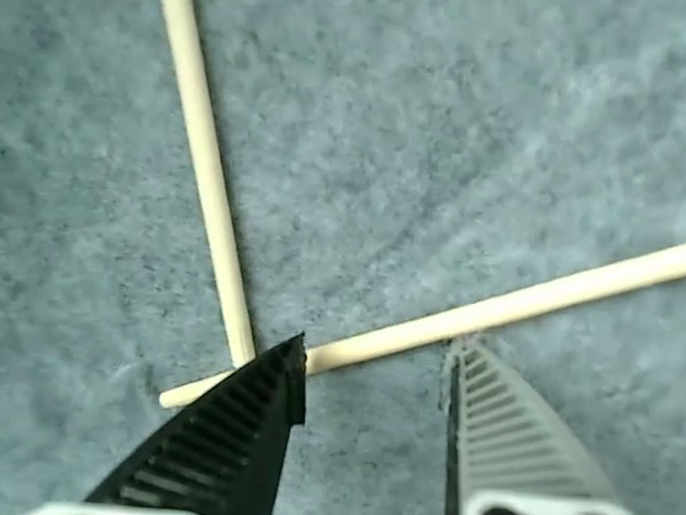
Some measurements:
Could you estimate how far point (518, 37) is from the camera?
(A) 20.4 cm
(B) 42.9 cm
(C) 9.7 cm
C
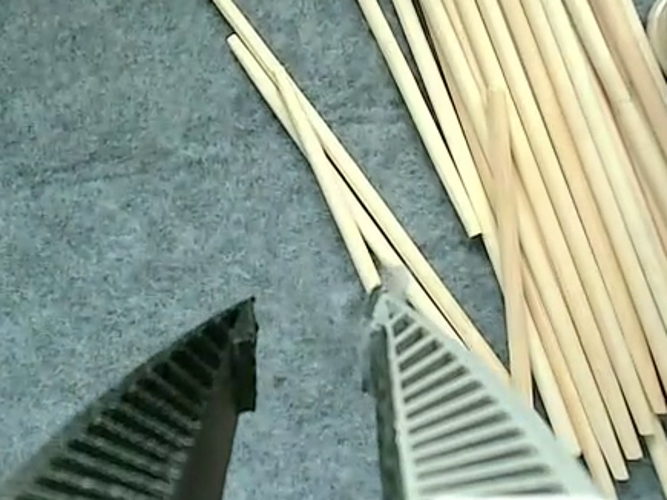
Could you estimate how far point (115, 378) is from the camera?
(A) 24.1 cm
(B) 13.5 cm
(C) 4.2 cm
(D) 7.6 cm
A
